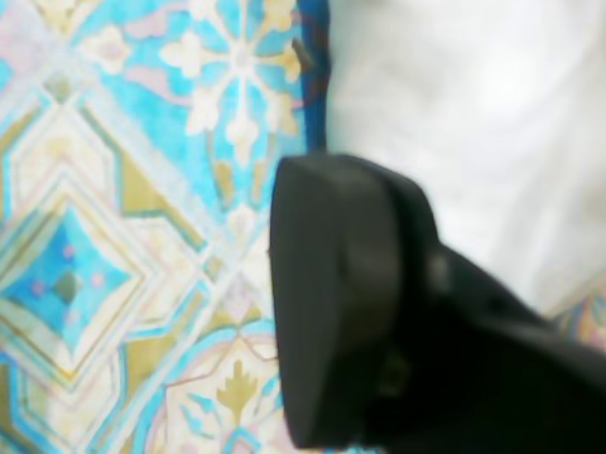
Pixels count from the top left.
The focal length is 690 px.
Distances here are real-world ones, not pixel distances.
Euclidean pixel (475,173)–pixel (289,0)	82 mm.
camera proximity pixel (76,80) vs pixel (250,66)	Pixel (76,80).
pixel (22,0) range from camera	167 mm.
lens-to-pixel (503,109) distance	240 mm.
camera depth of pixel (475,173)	237 mm.
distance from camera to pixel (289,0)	228 mm.
